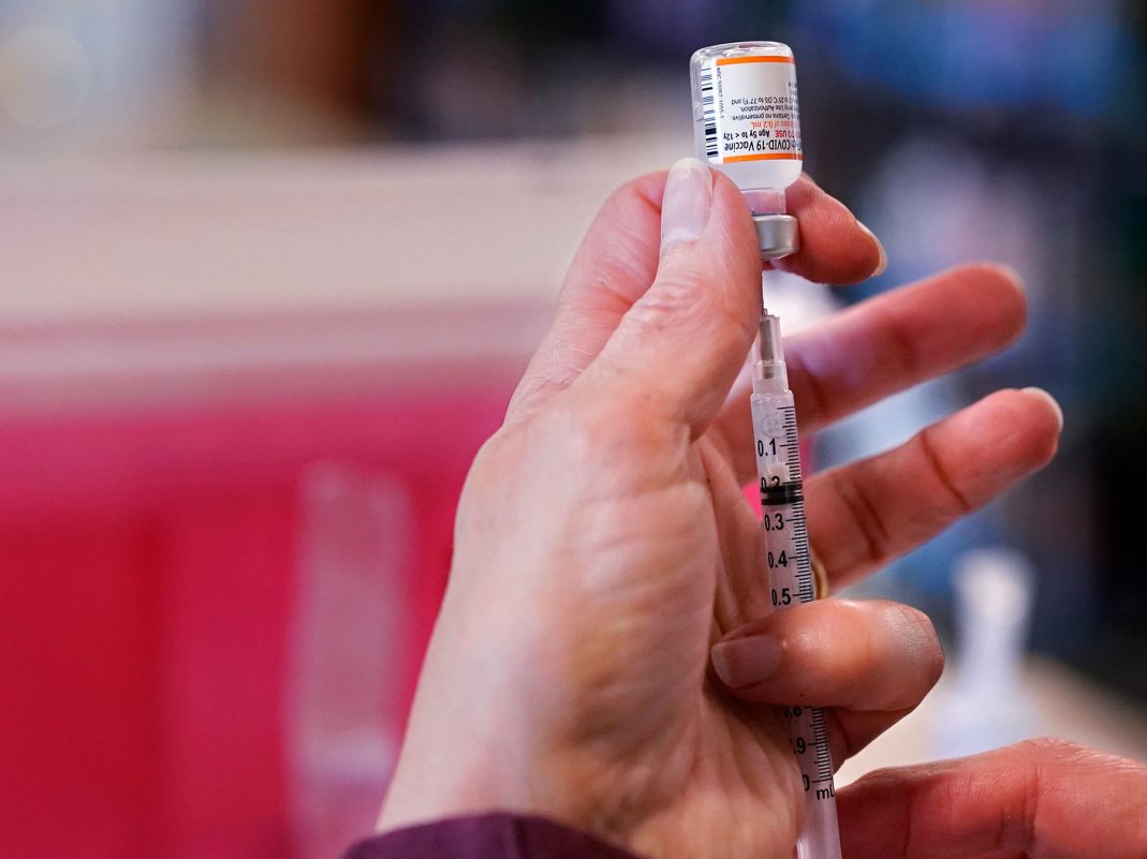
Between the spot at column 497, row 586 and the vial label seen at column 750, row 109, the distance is 89 mm.
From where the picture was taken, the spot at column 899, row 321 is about 459 mm away.
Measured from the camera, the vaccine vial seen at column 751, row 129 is 373 mm away.
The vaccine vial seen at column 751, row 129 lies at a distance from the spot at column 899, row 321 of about 95 mm.
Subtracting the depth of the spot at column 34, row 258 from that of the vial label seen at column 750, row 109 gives -187 mm.
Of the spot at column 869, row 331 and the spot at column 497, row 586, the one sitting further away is the spot at column 869, row 331.
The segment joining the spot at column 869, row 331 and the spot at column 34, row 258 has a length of 229 mm.
